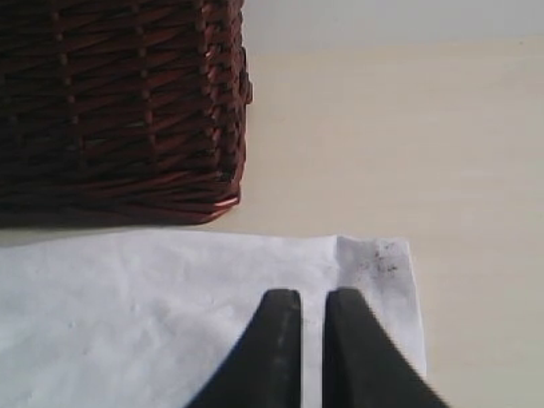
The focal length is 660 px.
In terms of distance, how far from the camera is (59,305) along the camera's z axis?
397 mm

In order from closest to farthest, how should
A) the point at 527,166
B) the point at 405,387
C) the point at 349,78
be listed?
the point at 405,387
the point at 527,166
the point at 349,78

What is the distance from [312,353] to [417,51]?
425 mm

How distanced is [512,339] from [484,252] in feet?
0.234

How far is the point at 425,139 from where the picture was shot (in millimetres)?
533

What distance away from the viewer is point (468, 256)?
1.361 ft

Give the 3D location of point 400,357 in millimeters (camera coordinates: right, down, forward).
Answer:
(17, 21, 91)

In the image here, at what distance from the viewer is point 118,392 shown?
344 millimetres

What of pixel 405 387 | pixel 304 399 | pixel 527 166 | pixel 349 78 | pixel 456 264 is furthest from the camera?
pixel 349 78

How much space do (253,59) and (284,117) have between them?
0.439 feet

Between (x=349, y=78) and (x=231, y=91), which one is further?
(x=349, y=78)

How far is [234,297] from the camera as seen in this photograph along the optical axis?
15.52 inches

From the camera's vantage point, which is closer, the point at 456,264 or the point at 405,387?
the point at 405,387

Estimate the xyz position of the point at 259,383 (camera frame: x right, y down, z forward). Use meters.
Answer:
(-0.001, 0.023, 0.086)

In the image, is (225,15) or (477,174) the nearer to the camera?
(225,15)

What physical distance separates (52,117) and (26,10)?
0.070m

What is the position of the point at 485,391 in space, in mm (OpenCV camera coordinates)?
(107, 93, 334)

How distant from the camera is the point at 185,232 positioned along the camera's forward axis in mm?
449

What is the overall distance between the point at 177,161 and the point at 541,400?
0.842ft

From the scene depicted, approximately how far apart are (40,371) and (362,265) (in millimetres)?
189

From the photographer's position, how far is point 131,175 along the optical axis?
0.443 meters

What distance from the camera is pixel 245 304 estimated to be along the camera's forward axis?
389mm

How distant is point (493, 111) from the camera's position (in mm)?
567
